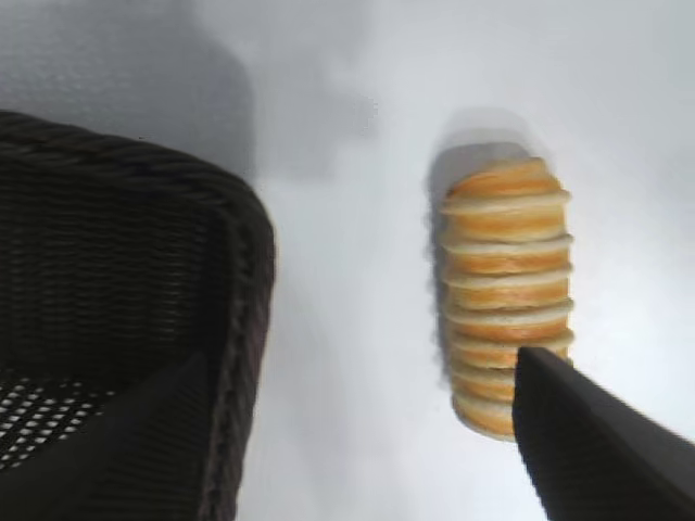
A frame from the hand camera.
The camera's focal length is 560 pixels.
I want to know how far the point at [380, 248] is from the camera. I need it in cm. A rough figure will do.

30 cm

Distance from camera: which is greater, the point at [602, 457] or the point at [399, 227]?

the point at [399, 227]

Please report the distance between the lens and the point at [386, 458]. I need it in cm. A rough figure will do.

32 cm

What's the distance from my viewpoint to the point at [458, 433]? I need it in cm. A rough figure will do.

31 cm

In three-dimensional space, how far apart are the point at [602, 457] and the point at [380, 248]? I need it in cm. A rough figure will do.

22 cm

